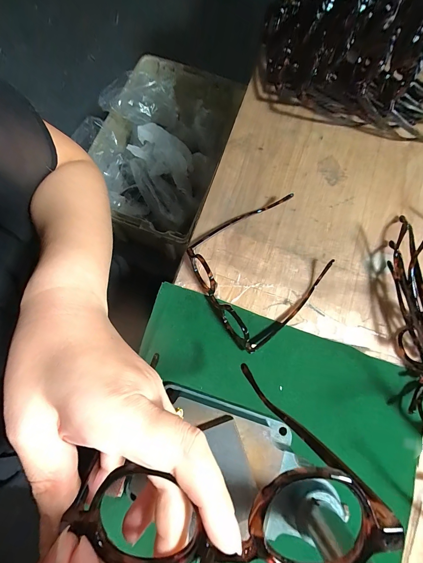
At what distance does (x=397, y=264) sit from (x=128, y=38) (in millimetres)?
1328

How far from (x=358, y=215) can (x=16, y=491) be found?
2.102ft

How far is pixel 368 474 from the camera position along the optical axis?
0.281m

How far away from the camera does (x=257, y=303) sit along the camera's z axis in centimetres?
32.4

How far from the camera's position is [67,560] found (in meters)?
0.099

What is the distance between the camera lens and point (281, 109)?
38.0cm

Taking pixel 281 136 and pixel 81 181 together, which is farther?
pixel 281 136

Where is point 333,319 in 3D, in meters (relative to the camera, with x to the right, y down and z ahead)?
(0.145, 0.045, 0.322)

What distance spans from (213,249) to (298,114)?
0.230 meters

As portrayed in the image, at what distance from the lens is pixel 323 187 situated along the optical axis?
36.2 centimetres

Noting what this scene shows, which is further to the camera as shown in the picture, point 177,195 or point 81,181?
point 177,195

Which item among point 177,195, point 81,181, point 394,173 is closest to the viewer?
point 81,181

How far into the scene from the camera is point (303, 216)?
352 mm

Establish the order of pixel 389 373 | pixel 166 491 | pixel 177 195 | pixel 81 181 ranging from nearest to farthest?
pixel 166 491 → pixel 81 181 → pixel 389 373 → pixel 177 195

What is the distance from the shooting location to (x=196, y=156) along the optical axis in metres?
0.920

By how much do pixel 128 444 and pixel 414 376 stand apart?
1.091ft

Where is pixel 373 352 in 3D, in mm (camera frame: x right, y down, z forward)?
(188, 82, 313)

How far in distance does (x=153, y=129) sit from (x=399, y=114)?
0.719 metres

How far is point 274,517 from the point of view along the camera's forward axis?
250 mm

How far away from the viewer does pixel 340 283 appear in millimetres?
332

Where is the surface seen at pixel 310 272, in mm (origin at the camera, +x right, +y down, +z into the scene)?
(122, -11, 332)

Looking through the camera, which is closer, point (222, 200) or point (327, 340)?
point (327, 340)
